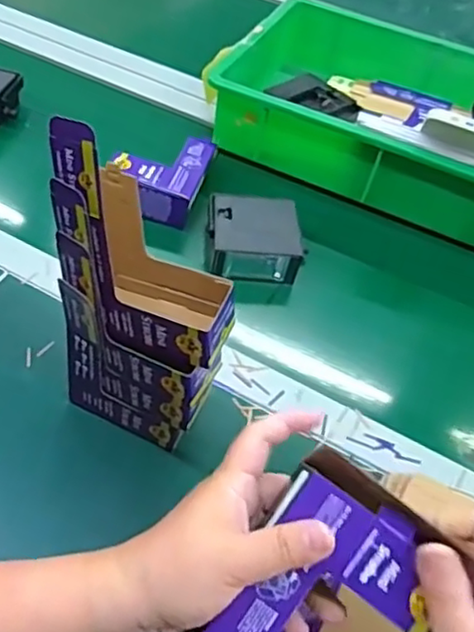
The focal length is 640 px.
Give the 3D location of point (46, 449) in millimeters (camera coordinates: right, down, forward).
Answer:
(-149, 104, 491)

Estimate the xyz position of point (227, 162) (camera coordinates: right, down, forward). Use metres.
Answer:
(-0.012, -0.182, 0.753)

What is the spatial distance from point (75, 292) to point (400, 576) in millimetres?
245

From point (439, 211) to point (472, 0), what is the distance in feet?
2.21

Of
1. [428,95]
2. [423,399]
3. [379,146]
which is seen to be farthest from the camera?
[423,399]

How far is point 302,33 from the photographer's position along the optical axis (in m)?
0.87

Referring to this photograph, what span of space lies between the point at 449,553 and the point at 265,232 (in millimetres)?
362

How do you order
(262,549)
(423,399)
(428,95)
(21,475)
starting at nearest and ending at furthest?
(262,549) < (21,475) < (428,95) < (423,399)

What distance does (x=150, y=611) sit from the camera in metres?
0.34

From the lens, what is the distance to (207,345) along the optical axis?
0.39 m

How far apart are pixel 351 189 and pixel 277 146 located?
0.310 feet

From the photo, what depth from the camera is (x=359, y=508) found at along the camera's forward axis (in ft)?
1.15

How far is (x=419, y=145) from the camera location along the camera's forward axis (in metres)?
0.65

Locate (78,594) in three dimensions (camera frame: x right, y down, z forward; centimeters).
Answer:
(-8.5, 14.7, 33.7)

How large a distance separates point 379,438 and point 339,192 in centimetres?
29.2

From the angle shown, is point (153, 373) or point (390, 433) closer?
point (153, 373)

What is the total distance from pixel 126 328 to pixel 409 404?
665mm

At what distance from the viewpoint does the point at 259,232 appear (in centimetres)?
62.3

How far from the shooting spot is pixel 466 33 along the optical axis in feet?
3.44

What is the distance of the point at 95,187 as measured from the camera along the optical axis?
0.34m

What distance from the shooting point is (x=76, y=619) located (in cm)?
33.6

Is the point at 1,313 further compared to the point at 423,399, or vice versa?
the point at 423,399

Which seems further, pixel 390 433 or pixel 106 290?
pixel 390 433
